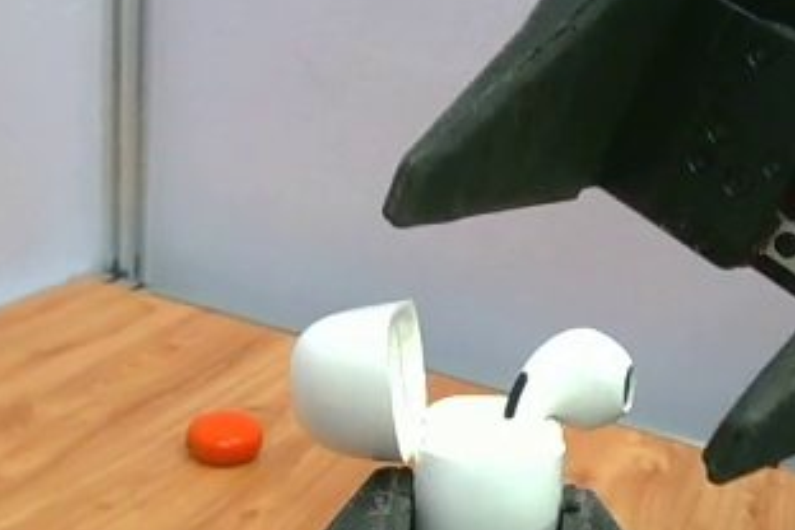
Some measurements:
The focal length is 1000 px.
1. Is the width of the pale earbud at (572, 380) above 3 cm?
No
